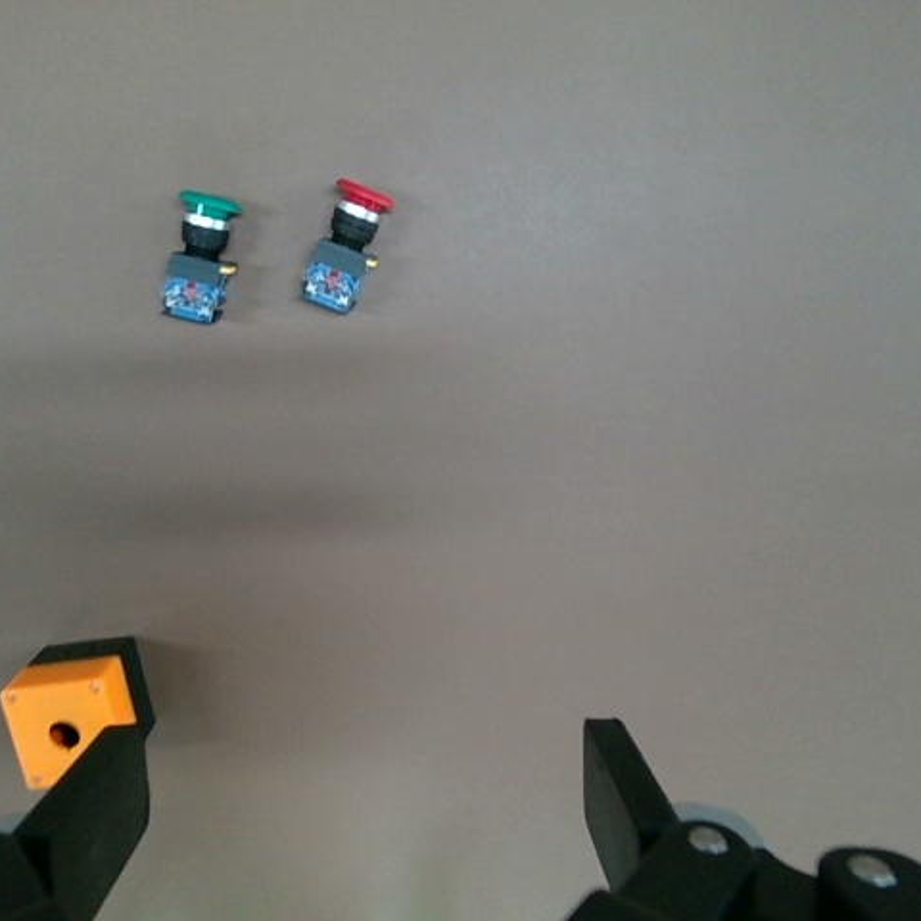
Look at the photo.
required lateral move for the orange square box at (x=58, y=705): Left.
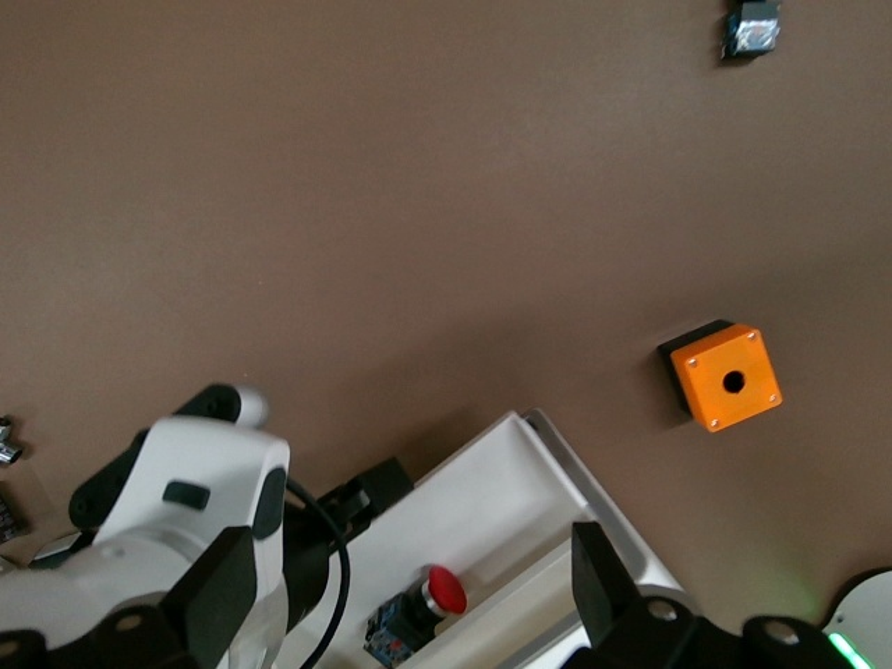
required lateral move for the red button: Right.
